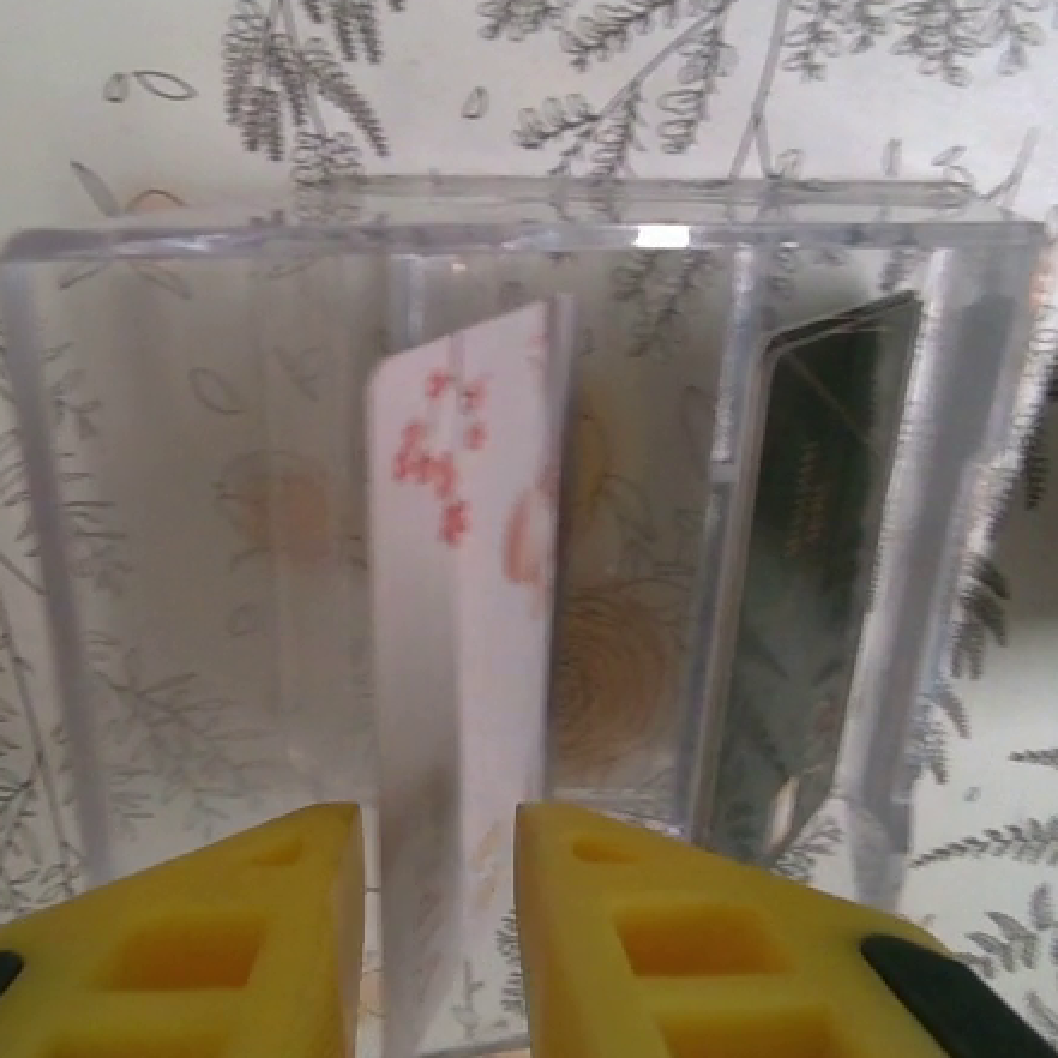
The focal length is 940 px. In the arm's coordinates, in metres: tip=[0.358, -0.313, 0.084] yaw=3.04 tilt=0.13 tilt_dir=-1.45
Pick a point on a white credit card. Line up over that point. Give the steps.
White credit card: pixel (464, 526)
Spot straight below the gripper: (442, 808)
Error right in the image ~ 0.002 m
Error up in the image ~ 0.028 m
Image right, in the arm's axes = (cos(yaw), sin(yaw)) = (cos(3.04), sin(3.04)) = (-0.995, 0.101)
Image up, in the arm's axes = (-sin(yaw), cos(yaw)) = (-0.101, -0.995)
Move = error right * image right + error up * image up = 0.002 * (-0.995, 0.101) + 0.028 * (-0.101, -0.995) = (-0.005, -0.028) m
Goal = tip + move = (0.358, -0.313) + (-0.005, -0.028) = (0.353, -0.341) m
Distance to move = sqrt((-0.005)**2 + (-0.028)**2) = 0.028 m
Already lined up (within 0.02 m)? 0.028 >= 0.02, so no
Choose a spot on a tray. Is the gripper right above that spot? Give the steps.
Tray: pixel (164, 550)
Spot straight below the gripper: (442, 808)
Error right in the image ~ -0.047 m
Error up in the image ~ 0.006 m
Image right, in the arm's axes = (cos(yaw), sin(yaw)) = (cos(3.04), sin(3.04)) = (-0.995, 0.101)
Image up, in the arm's axes = (-sin(yaw), cos(yaw)) = (-0.101, -0.995)
Move = error right * image right + error up * image up = -0.047 * (-0.995, 0.101) + 0.006 * (-0.101, -0.995) = (0.046, -0.011) m
Goal = tip + move = (0.358, -0.313) + (0.046, -0.011) = (0.404, -0.324) m
Distance to move = sqrt(0.046**2 + (-0.011)**2) = 0.047 m
Lined up (within 0.02 m)? 0.047 >= 0.02, so no
